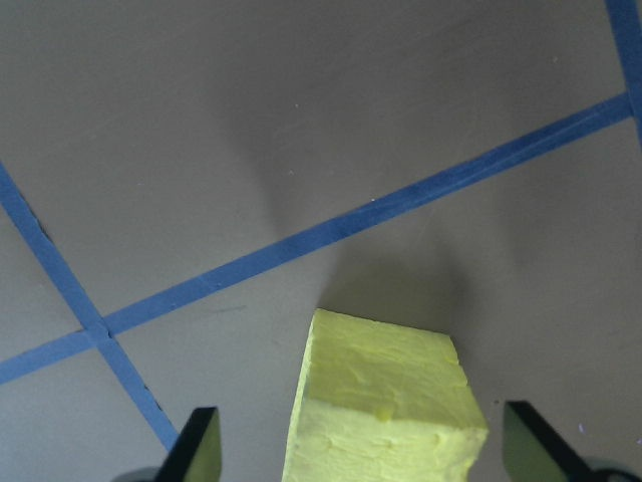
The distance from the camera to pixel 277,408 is 0.220 m.
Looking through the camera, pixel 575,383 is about 0.215 m away.
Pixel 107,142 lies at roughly 0.181 m from the camera.
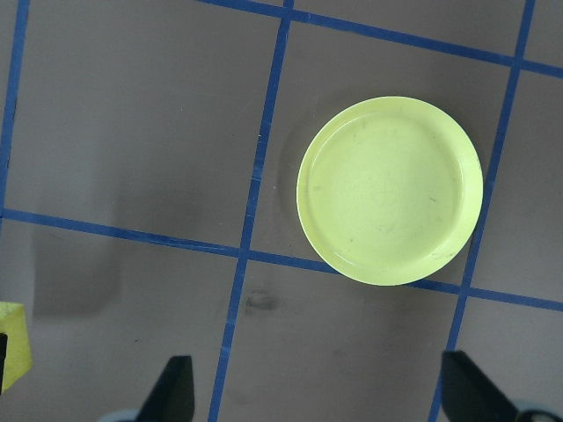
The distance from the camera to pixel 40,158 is 0.392 m.
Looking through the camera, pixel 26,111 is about 0.386 m away.
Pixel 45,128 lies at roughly 0.389 m from the camera.
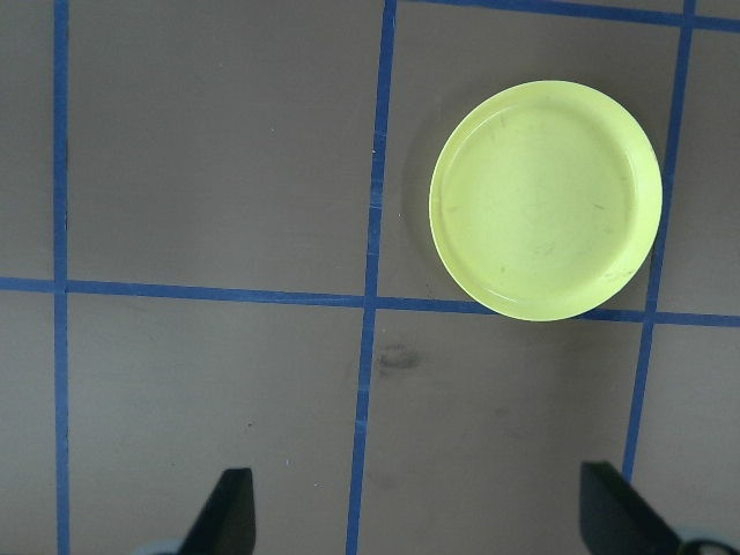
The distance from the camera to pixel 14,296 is 0.417 m.
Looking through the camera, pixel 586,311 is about 0.448 m away.
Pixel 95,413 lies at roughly 0.435 m from the camera.
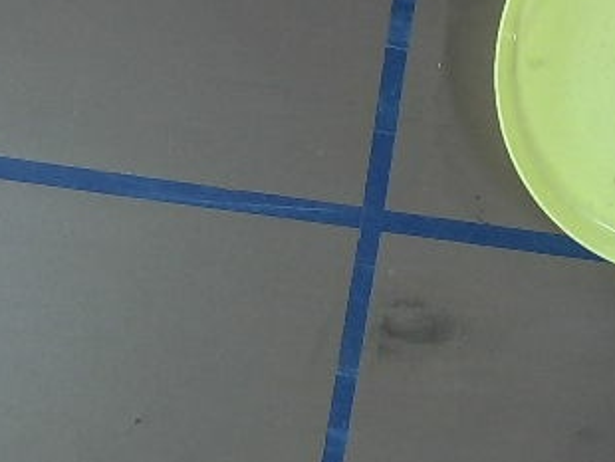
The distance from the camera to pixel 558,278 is 0.416 m.
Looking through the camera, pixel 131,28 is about 0.397 m away.
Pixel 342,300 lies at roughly 0.420 m from the camera.
